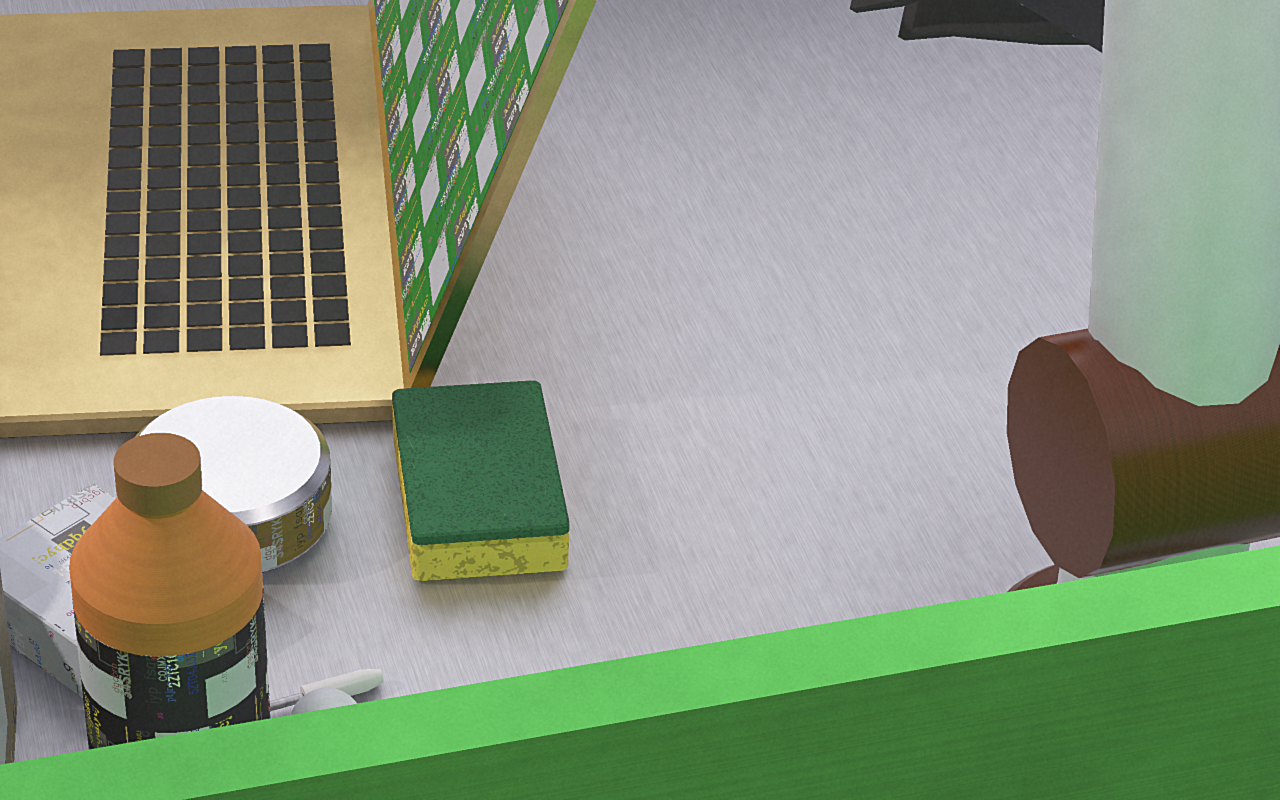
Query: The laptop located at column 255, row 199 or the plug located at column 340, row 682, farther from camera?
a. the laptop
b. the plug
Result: a
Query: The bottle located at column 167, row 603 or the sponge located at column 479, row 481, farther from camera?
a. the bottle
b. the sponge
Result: b
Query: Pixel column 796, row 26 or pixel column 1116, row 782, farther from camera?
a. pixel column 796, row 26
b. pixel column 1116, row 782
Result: a
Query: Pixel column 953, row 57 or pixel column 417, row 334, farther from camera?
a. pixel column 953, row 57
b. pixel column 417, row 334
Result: a
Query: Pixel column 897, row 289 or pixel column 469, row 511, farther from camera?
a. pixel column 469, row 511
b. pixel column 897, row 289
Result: b
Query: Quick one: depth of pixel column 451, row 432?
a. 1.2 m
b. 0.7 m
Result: a
